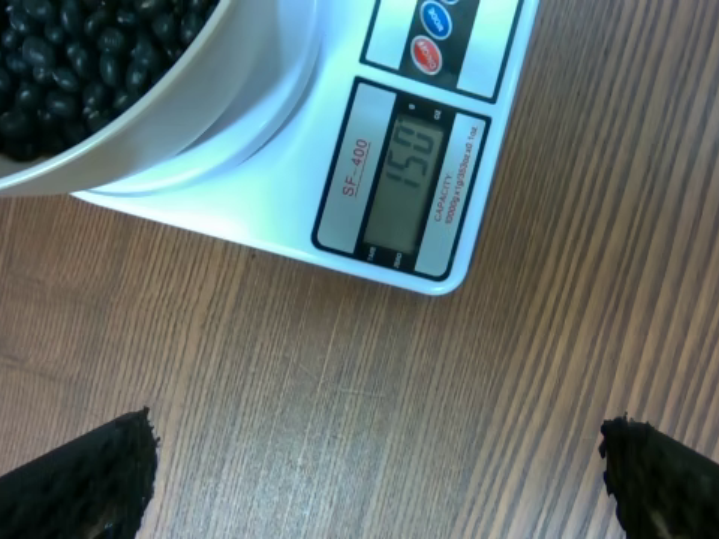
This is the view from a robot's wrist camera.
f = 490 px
Who's closer to the camera, the round white bowl near 219,96 or the small white rectangular scale near 288,186?
[A] the small white rectangular scale
[B] the round white bowl
B

How much depth separates pixel 155,144 from pixel 480,333?
[A] 4.9cm
[B] 3.2cm
[C] 12.0cm
[D] 7.7cm
D

Compare the depth of pixel 216,95 and pixel 673,207. Which is farther?
[A] pixel 673,207
[B] pixel 216,95
A

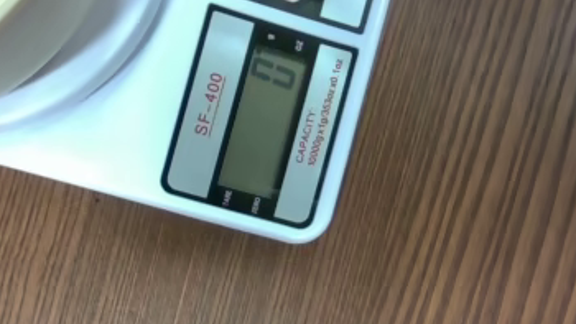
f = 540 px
Who's closer to the camera, pixel 527,122 or pixel 160,86?
[A] pixel 527,122
[B] pixel 160,86
B

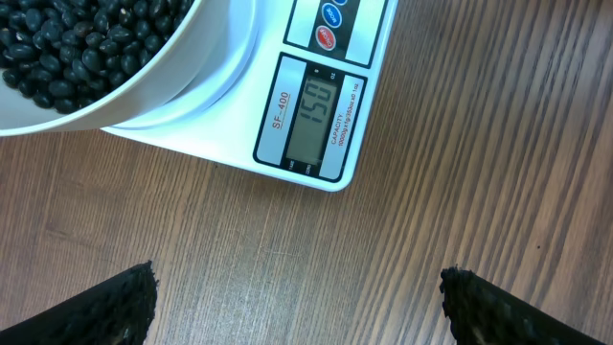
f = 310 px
Who's closer to the camera, the display near 317,114 or pixel 125,62?
[A] the display near 317,114
[B] pixel 125,62
B

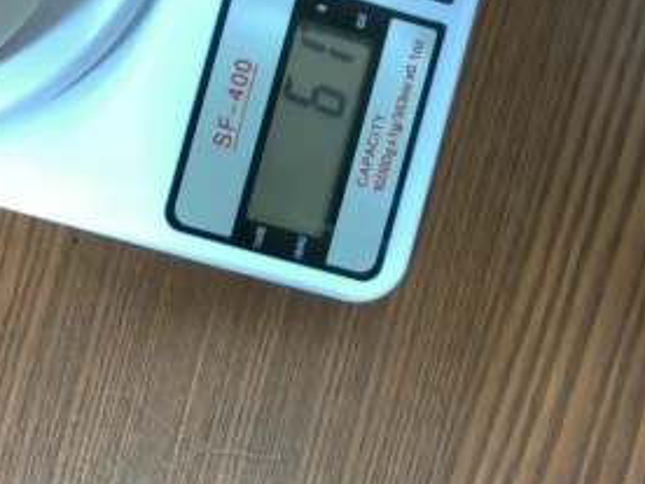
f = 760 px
Who's closer to the camera, the bowl near 8,3 or pixel 358,246?
[A] pixel 358,246
[B] the bowl near 8,3
B

